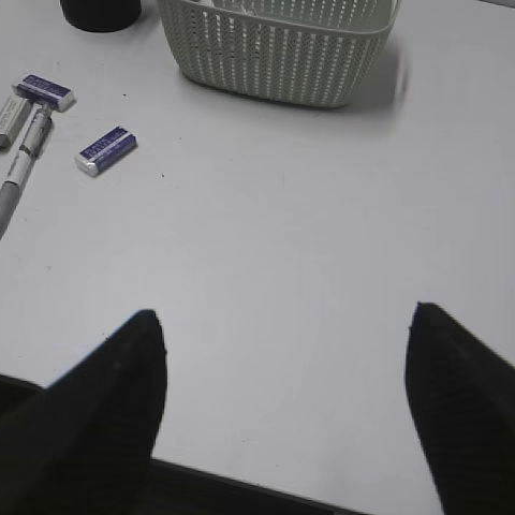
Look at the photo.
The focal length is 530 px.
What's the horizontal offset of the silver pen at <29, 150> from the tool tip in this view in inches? Left by 8 in
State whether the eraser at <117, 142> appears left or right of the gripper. Left
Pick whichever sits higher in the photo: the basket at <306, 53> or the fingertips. The basket at <306, 53>
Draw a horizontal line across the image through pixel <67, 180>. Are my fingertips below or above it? Below
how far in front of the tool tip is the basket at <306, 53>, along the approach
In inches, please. Roughly 14 in
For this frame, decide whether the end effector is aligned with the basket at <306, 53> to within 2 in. Yes
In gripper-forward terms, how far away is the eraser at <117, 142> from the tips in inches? Roughly 13 in
